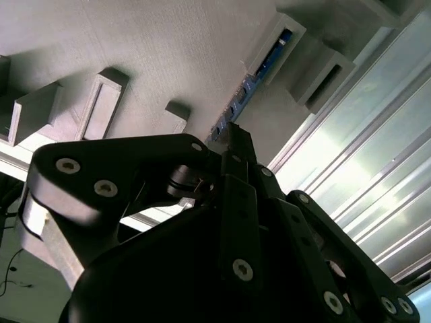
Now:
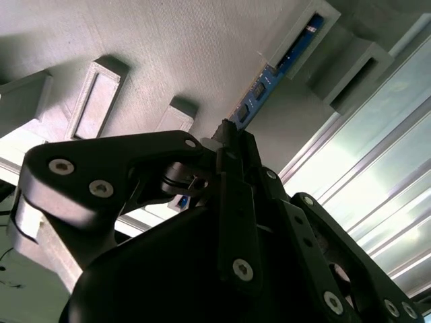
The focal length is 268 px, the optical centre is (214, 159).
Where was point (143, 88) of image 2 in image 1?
[141, 95]
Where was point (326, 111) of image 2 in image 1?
[305, 110]
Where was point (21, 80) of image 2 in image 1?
[37, 91]
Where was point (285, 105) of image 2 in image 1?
[267, 107]
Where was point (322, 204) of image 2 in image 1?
[311, 193]
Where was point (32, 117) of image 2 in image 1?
[46, 123]
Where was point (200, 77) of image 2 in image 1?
[191, 84]
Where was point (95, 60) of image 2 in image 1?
[100, 73]
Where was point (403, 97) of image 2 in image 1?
[374, 96]
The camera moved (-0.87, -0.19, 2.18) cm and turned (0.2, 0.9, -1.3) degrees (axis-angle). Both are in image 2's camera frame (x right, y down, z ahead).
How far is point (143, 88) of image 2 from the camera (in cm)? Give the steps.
Match in image 1: (141, 95)
Lens distortion: small
With the camera's turn undone = (141, 95) rotated by (-0.2, -0.9, 1.3) degrees = (138, 94)
Disparity in y = 94 − 88 = 6 px, too small to triangulate
Depth by eye ≈ 16.2 cm
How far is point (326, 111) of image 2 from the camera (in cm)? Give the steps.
Match in image 1: (305, 110)
Lens distortion: small
With the camera's turn undone = (305, 110) rotated by (-0.2, -0.9, 1.3) degrees = (301, 113)
Disparity in x = 301 − 326 = -25 px
Pixels from centre = 301 − 214 = 87 px
Depth = (focal length × move right − pixels from centre × move ahead) ÷ disparity = (268 × (-0.87) − 87 × 2.18) ÷ (-25) = (-233.16 − 189.66) ÷ (-25) = -422.82 ÷ (-25) = 16.9 cm
